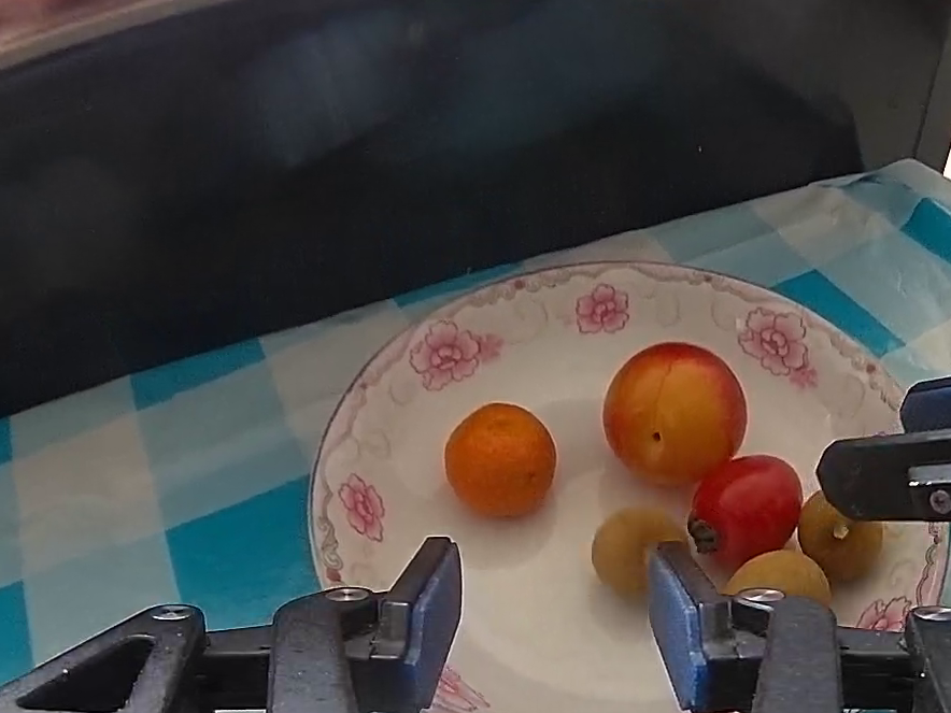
In standard pixel coordinates, does the orange at (x=498, y=455) have a smaller x-coordinate than the red cherry tomato at (x=743, y=513)? -> yes
In image coordinates where x increases rightward, what sign, negative or positive, does the horizontal displacement from the red cherry tomato at (x=743, y=513) to the orange at (x=498, y=455) have? -> negative
